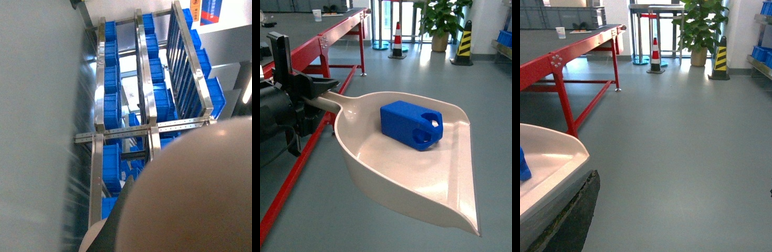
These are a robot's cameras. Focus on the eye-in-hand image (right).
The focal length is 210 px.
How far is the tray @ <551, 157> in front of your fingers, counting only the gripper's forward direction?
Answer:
163 mm
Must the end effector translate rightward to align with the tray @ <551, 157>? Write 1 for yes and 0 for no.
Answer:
0
